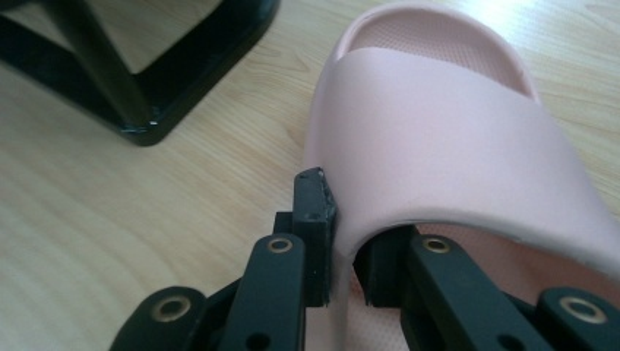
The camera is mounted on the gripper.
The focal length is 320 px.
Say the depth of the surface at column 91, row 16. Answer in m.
0.128 metres
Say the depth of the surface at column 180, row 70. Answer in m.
0.201 metres
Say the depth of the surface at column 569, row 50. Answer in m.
0.232 metres
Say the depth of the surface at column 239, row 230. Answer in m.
0.165 metres
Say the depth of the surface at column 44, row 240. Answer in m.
0.161 metres
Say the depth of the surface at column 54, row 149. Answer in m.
0.186 metres
